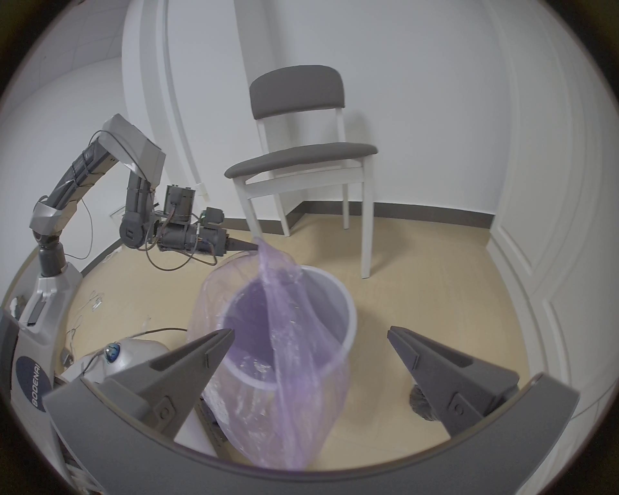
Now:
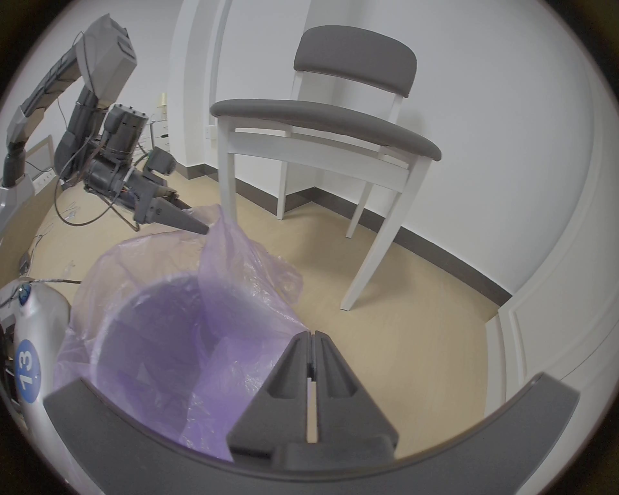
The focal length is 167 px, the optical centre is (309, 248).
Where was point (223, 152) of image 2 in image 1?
[244, 199]
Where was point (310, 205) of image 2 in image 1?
[306, 217]
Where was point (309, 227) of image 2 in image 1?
[313, 233]
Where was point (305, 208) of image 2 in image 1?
[303, 220]
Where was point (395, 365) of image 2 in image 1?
[420, 300]
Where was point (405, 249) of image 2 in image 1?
[394, 219]
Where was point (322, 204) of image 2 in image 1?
[315, 212]
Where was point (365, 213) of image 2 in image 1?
[351, 204]
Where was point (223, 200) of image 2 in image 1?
[254, 231]
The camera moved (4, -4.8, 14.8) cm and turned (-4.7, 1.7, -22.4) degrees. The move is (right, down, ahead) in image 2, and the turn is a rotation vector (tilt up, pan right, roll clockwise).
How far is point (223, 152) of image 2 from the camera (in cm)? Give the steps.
Match in image 1: (244, 199)
Lens distortion: too large to triangulate
Depth ≈ 26.2 cm
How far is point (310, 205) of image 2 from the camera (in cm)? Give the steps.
Match in image 1: (306, 217)
Lens distortion: small
Without the rotation = (306, 217) rotated by (4.7, -1.7, 22.4) degrees = (316, 203)
Disparity in x = 316 - 310 = 6 px, too small to triangulate
Depth ≈ 92.5 cm
